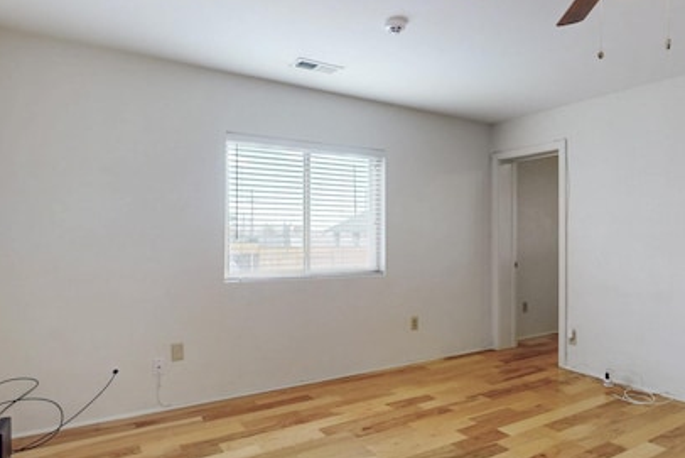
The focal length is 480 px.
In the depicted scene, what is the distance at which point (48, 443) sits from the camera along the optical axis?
2.82 m

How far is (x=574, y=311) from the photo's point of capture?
146 inches

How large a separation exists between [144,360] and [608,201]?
345 centimetres

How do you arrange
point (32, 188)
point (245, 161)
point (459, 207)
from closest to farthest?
point (32, 188), point (245, 161), point (459, 207)

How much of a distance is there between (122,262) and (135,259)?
0.24 feet

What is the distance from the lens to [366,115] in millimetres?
3919

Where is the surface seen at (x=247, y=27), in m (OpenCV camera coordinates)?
(-0.48, -1.07, 2.66)

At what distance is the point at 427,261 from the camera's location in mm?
4176

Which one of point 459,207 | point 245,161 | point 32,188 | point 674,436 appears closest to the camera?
point 674,436

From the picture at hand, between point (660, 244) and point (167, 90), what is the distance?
138 inches

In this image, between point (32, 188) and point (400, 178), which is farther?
point (400, 178)

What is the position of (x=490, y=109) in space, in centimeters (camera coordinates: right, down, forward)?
(129, -104, 398)

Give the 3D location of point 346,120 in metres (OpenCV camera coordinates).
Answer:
(0.06, -0.86, 3.83)

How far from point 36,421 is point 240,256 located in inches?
56.5

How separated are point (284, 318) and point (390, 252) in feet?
3.39

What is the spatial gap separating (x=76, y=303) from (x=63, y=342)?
0.74ft

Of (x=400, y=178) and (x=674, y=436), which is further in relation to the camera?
(x=400, y=178)

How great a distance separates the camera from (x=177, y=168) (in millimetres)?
3274

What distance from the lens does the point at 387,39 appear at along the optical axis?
8.78ft

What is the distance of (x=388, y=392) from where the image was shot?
11.0 ft

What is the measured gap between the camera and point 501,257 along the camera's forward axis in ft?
14.6

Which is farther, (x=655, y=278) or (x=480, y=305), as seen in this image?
(x=480, y=305)

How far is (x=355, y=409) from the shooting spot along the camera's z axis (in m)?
3.06
